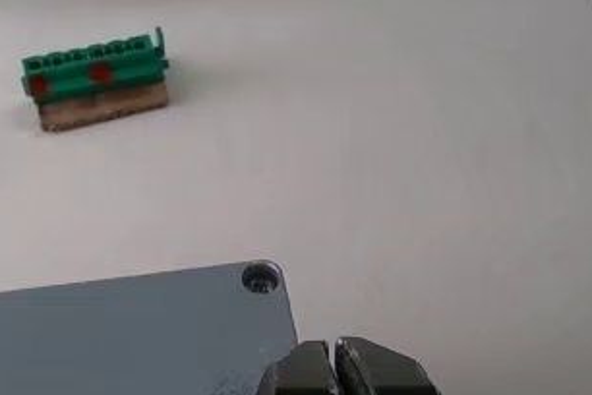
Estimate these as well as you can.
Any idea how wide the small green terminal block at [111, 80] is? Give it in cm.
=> 2.4
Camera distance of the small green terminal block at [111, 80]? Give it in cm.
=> 25.5
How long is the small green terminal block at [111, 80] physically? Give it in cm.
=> 4.7
